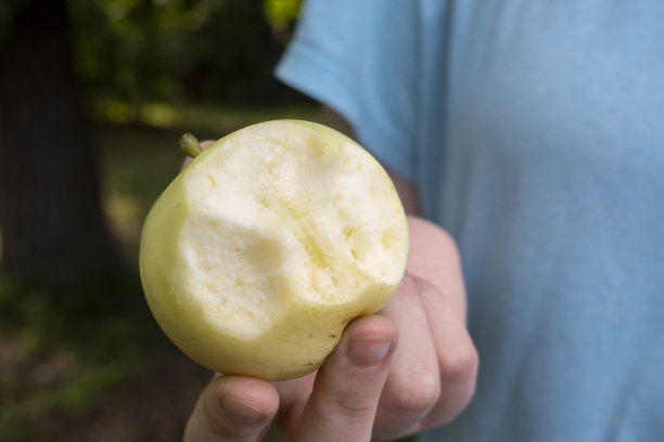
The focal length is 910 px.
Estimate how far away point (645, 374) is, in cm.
28.0
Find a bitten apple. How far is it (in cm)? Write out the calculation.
Pixel: (272, 248)
Edges: (164, 330), (379, 166)
Span in the image = sqrt((379 - 164)^2 + (330 - 166)^2) = 270 px
True span: about 7.0 cm
Depth = focal length * true span / span in the image = 910 * 7.0 / 270 = 23.6 cm
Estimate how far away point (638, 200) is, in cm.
27.2
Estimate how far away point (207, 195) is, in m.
0.232
